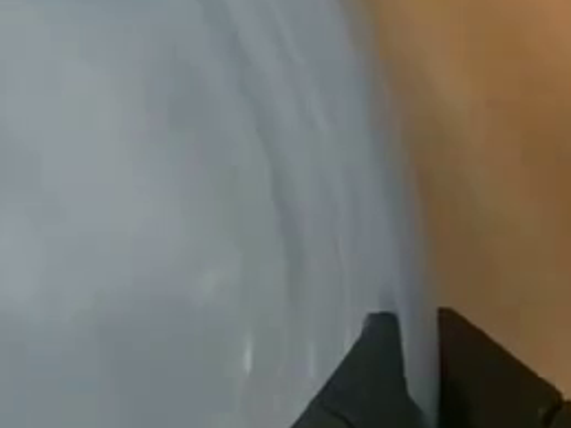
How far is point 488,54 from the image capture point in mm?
110

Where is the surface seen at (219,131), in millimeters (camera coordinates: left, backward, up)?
(12, -136, 16)

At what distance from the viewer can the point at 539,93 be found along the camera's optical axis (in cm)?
10.7

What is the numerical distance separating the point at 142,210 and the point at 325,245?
39mm

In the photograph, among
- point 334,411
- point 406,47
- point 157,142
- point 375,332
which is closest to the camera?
point 334,411

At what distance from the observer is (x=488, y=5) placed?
10.9 cm

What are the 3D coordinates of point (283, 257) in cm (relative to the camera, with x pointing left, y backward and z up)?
(0.0, -13.5, -0.8)

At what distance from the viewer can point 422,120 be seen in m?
0.118

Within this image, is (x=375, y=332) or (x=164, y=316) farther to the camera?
(x=164, y=316)

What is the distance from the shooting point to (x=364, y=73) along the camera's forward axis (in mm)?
123

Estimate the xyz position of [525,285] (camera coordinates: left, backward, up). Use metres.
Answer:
(-0.040, -0.114, -0.012)

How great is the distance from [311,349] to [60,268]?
5.9 centimetres

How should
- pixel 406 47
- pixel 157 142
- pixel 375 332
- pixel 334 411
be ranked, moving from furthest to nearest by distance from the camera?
pixel 157 142 > pixel 406 47 > pixel 375 332 > pixel 334 411

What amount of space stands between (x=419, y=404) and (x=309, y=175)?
0.059 metres

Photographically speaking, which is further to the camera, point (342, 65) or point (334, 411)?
point (342, 65)

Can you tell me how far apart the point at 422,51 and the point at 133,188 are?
2.52 inches

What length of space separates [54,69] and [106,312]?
51mm

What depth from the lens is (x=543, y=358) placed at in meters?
0.114

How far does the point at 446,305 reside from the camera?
0.122 meters

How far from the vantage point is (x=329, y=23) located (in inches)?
4.93

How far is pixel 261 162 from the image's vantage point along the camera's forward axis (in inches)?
5.27

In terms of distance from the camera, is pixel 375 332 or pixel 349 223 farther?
pixel 349 223
